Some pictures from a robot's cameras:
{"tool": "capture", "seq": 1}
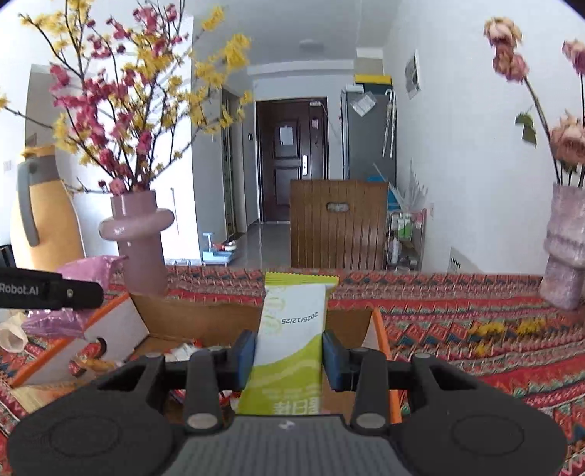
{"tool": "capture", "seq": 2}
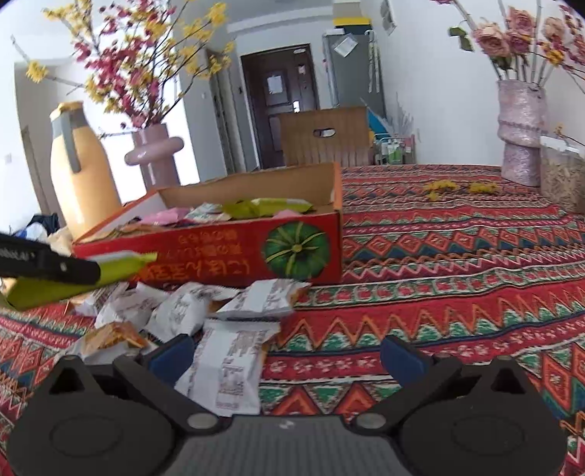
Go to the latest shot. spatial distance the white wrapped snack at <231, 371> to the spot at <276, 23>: 195.1 inches
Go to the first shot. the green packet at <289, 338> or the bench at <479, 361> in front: the green packet
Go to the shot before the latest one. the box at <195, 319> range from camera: 13.2 inches
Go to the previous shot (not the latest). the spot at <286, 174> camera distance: 187.7 inches
